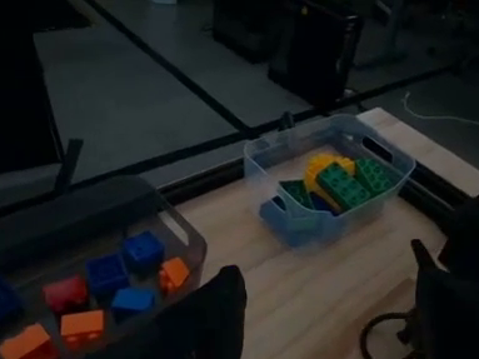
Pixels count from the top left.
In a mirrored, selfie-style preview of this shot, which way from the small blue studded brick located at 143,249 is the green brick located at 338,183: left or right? Left.
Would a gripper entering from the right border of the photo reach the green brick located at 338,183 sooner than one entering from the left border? Yes.
